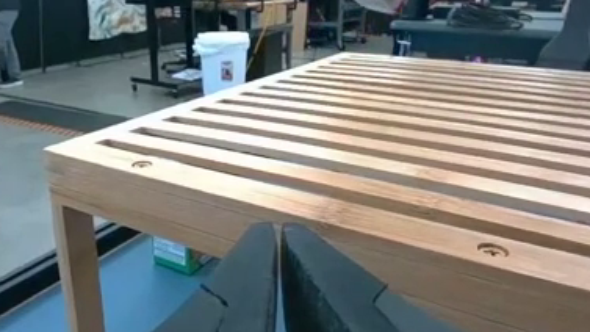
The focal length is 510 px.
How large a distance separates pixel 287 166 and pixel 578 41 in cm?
57.1

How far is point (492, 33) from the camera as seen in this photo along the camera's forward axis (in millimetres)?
1077

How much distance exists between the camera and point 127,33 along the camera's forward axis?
532.5 centimetres

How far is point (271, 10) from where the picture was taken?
4758 mm

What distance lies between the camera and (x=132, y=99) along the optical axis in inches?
155.17

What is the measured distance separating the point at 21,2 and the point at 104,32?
1124mm

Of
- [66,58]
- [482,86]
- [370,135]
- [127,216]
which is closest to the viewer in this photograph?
[127,216]

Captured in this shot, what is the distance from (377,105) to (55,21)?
4.977m

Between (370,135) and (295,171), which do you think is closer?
(295,171)

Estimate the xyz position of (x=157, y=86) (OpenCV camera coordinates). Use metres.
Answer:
(-1.221, -0.700, 4.366)

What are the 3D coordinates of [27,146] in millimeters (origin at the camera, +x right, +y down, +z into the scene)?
(-1684, -122, 3005)

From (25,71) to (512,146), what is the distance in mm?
4980

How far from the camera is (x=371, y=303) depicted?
0.071m

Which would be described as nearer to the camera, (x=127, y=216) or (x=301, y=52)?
(x=127, y=216)

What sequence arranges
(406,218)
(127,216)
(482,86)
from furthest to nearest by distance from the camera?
(482,86)
(127,216)
(406,218)

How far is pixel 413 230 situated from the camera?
0.564 ft

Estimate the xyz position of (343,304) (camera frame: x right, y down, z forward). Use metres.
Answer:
(0.006, 0.019, 0.071)

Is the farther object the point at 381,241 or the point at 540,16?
the point at 540,16

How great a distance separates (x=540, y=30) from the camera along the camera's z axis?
3.449ft

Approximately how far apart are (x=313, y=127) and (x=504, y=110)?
0.125 metres

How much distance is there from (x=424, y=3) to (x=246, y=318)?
1.270m

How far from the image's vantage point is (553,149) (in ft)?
0.844

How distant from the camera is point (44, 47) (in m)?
4.482
